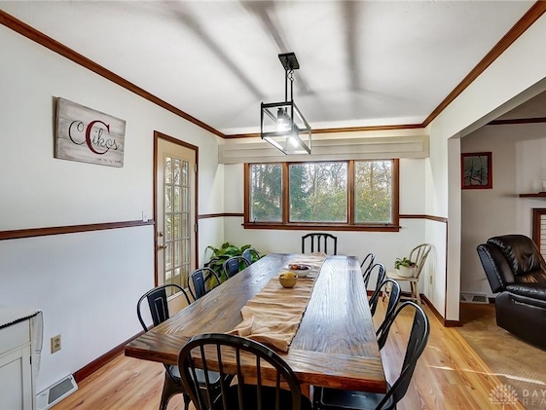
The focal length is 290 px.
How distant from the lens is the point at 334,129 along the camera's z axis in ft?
14.0

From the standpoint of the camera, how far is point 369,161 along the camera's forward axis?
4.26 meters

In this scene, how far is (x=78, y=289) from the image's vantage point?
229 cm

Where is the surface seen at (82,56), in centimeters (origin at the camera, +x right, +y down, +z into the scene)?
(-142, -111, 226)

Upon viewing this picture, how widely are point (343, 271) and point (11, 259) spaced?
232 centimetres

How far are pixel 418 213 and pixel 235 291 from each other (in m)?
3.12

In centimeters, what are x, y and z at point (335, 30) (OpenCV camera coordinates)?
(40, -111, 186)

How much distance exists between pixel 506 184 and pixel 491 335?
2.06m

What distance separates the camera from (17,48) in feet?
6.24

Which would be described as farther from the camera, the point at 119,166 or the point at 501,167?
the point at 501,167

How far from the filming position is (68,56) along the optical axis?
2.20 metres

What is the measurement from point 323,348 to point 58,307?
196cm

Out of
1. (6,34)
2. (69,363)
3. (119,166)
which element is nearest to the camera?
(6,34)

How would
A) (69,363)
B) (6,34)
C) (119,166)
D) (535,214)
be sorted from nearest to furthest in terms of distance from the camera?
(6,34) → (69,363) → (119,166) → (535,214)

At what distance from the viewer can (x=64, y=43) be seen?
6.91 feet

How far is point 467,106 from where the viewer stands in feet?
8.50

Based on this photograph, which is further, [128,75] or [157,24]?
[128,75]

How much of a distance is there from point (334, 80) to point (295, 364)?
7.65 ft

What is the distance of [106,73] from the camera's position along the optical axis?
2489 millimetres

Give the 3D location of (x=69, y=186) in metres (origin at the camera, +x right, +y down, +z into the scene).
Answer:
(-1.49, -0.14, 2.23)

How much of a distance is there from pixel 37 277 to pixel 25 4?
1641mm

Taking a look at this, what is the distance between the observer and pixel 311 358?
1.15m

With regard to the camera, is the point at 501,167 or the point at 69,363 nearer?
the point at 69,363
